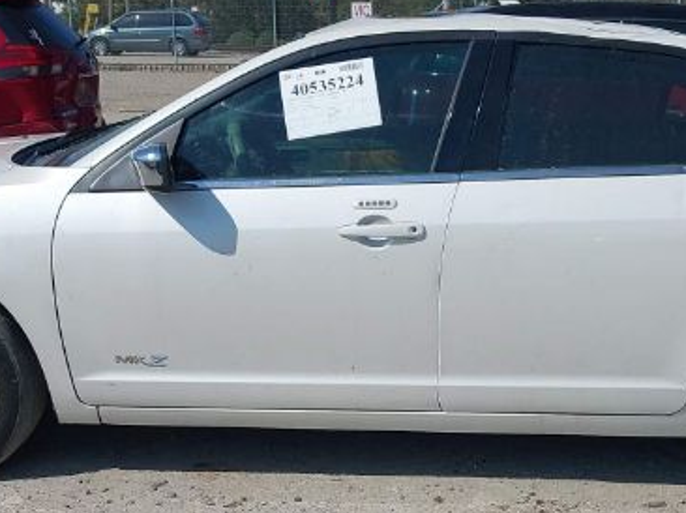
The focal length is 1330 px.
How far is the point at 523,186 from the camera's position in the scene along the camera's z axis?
14.5ft

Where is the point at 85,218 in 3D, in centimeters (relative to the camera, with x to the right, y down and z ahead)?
(-87, -13, 461)

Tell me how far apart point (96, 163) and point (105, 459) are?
1.18 meters

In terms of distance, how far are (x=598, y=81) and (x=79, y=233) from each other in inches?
72.1

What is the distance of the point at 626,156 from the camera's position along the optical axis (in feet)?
14.6

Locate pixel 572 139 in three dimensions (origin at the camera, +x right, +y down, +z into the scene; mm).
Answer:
(774, -394, 4488)

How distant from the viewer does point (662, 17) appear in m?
9.12

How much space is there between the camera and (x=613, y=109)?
4490 mm

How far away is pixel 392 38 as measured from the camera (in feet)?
15.2

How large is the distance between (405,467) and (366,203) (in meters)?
1.10

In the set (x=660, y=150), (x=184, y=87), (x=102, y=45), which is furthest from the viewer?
(x=102, y=45)

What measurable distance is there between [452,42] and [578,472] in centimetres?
164

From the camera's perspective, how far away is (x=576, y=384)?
4.44 metres

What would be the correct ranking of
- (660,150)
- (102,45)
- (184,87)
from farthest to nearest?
(102,45) > (184,87) > (660,150)

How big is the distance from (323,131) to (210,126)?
38 centimetres

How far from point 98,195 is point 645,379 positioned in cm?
196

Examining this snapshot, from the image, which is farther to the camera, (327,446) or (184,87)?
(184,87)

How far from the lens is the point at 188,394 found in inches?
183

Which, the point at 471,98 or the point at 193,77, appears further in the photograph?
the point at 193,77

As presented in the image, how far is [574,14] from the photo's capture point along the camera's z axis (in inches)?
333

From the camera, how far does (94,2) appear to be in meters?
42.2

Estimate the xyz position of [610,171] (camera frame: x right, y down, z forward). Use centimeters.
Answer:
(89, -28, 442)

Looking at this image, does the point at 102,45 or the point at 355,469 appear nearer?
the point at 355,469
